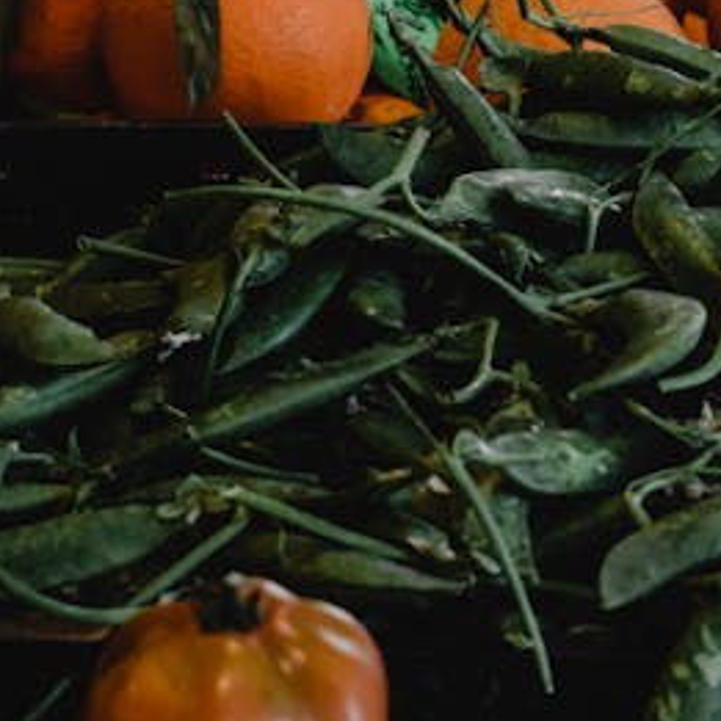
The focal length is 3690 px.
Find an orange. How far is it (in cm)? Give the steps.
Location: (258, 23)
Endpoints: (103, 12), (368, 31)
Size in pixels = sqrt((368 - 103)^2 + (31 - 12)^2) = 266 px
Actual size: about 8.1 cm
Distance = focal length * actual size / size in pixels = 3690 * 8.1 / 266 = 112.4 cm
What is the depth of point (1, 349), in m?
1.02
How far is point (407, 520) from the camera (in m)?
0.95
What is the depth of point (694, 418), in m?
0.99
